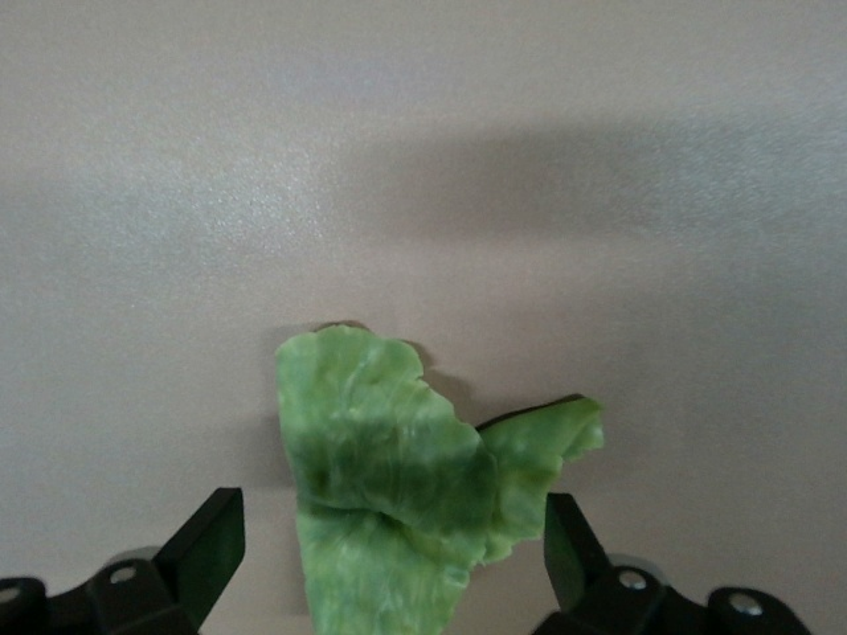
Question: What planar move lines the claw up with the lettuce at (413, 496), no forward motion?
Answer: Right by 6 millimeters, up by 7 millimeters.

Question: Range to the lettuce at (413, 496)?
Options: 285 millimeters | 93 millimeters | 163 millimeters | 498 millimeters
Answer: 163 millimeters

